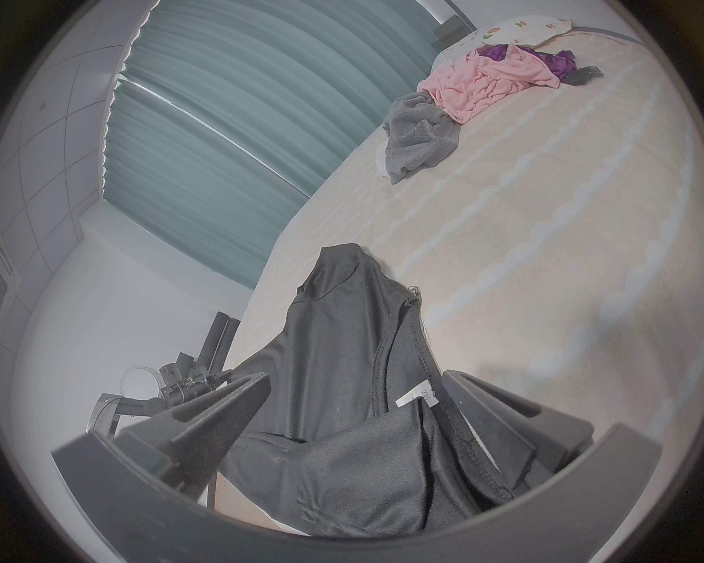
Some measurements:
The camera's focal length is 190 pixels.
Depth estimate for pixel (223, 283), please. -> 221.3 centimeters.
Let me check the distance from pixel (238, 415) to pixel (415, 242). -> 22.3 centimeters.
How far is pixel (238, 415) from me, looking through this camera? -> 5.9 centimeters.
